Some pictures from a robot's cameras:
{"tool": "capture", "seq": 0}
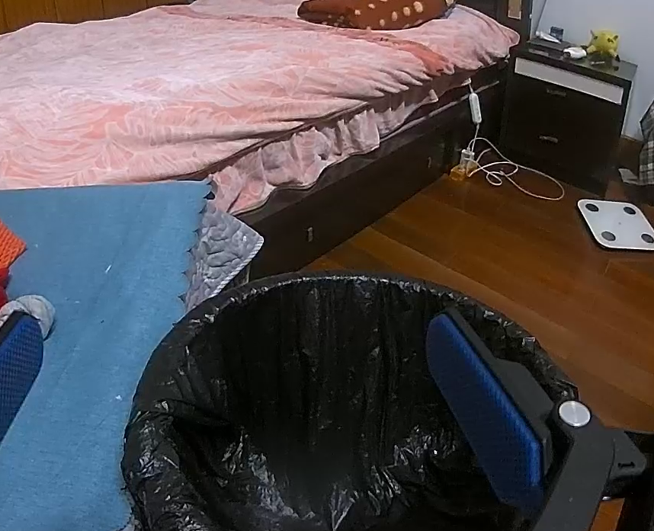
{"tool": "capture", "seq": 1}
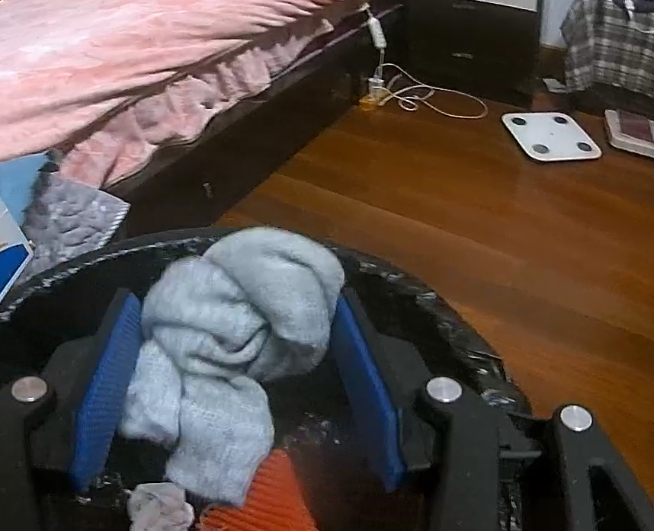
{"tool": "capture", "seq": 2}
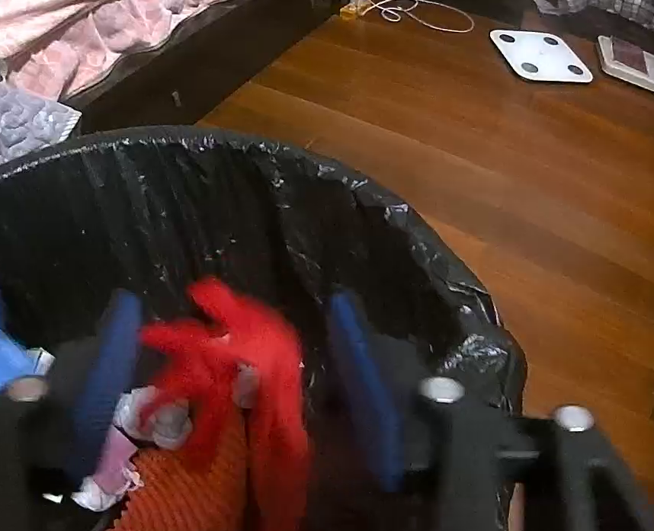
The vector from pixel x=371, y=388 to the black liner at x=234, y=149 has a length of 0.217 m.
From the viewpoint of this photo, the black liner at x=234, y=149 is 0.273 m away.
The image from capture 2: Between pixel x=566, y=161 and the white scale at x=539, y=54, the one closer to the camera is pixel x=566, y=161.
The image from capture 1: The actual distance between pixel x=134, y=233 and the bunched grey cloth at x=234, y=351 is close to 0.888 m.
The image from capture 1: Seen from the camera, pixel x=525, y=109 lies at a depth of 1.524 m.
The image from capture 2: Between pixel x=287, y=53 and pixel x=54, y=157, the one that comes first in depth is pixel x=54, y=157.
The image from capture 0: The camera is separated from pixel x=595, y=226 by 1.419 m.
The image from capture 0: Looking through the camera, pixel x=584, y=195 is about 1.590 m away.
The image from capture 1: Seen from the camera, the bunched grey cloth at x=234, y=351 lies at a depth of 0.114 m.
